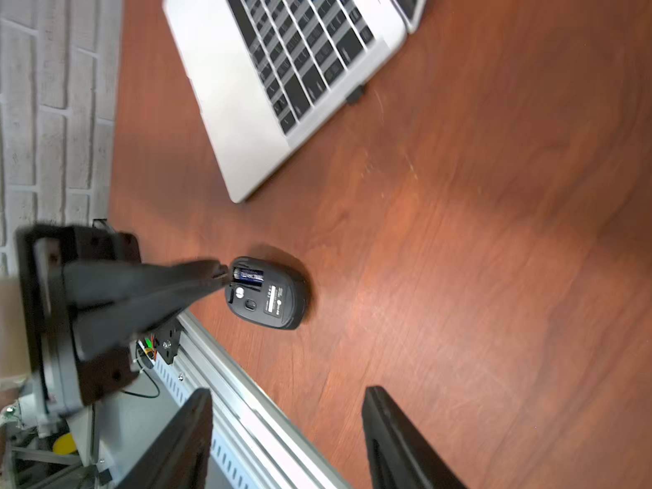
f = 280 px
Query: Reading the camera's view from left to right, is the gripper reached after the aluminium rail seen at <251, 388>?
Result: yes
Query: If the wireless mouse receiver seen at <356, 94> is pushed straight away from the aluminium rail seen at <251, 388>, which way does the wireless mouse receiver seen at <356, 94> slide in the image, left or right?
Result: right
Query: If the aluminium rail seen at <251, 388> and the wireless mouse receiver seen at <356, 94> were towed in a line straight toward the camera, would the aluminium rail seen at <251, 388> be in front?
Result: no
